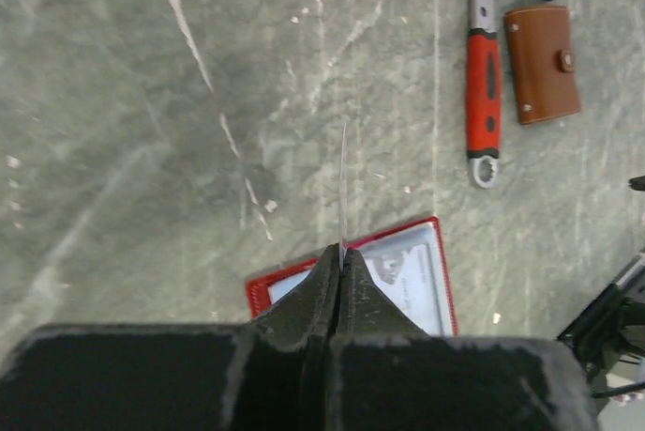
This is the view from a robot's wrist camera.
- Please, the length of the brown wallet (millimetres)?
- 103 mm
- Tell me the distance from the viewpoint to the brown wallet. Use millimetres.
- 369 mm
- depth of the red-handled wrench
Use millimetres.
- 339 mm
